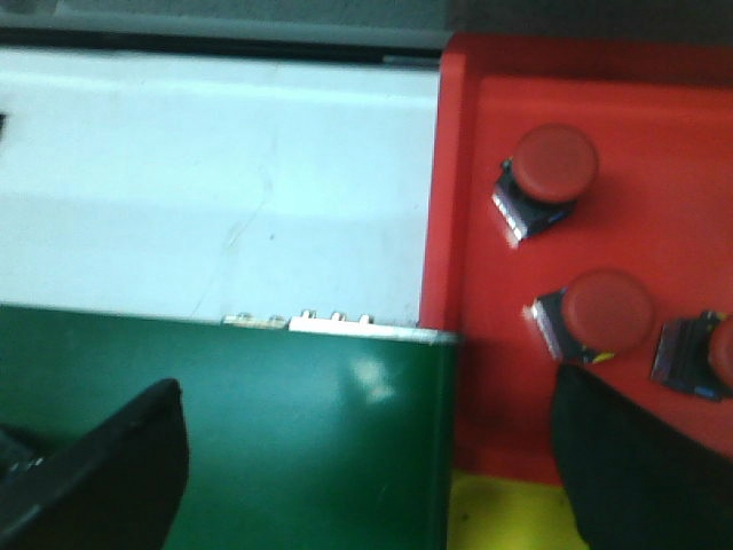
To bring the red button at (556,157) to the middle of the view, should the viewport pan left or right?
A) right B) left

A) right

If the red button at (556,157) swapped spots with whatever lies at the centre of the frame, would the red button at (556,157) head right or left?
A) right B) left

B) left

